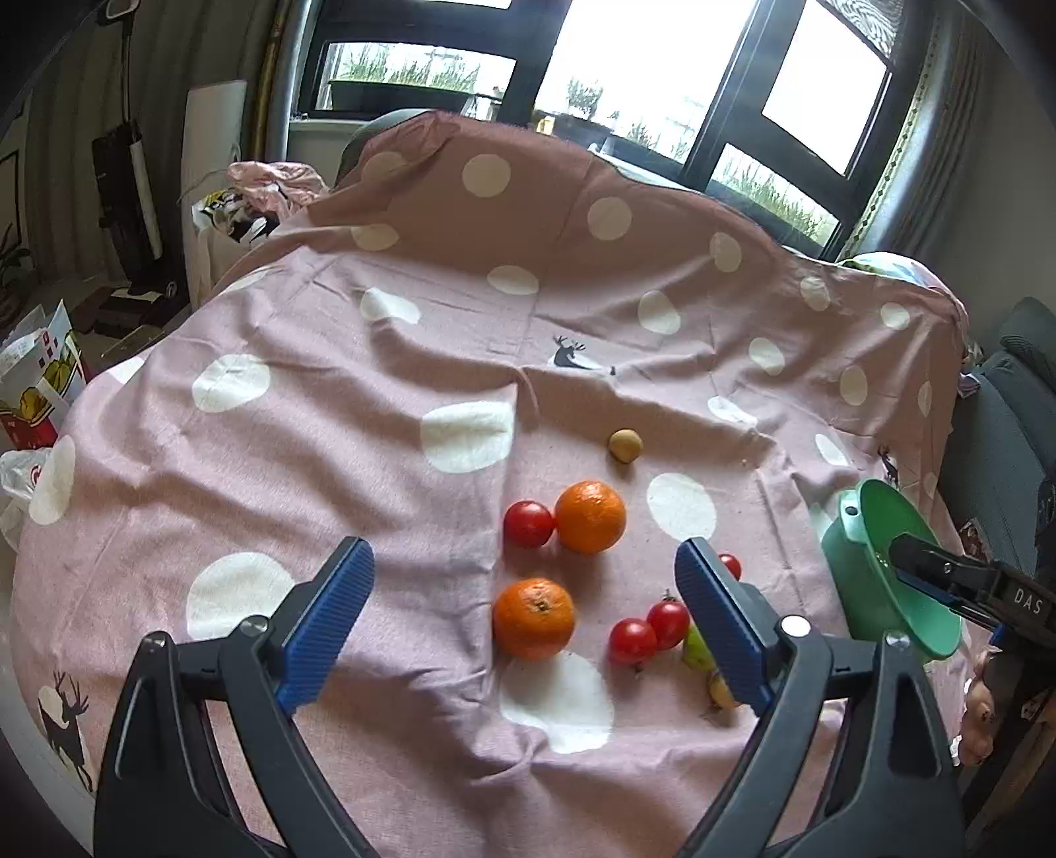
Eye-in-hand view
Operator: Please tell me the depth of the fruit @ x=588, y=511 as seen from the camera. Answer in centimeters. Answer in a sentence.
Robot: The distance from the camera to the fruit @ x=588, y=511 is 23 cm.
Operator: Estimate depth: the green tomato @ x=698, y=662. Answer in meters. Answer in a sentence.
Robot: Seen from the camera, the green tomato @ x=698, y=662 lies at a depth of 0.20 m.
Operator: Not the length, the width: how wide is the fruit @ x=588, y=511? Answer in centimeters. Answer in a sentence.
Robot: The true width of the fruit @ x=588, y=511 is 4 cm.
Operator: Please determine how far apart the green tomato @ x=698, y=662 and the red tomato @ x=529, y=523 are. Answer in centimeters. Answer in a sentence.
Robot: A straight line from the green tomato @ x=698, y=662 to the red tomato @ x=529, y=523 would be 14 cm long.
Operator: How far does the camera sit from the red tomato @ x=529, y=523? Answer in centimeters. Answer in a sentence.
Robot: The distance between the lens and the red tomato @ x=529, y=523 is 24 cm.
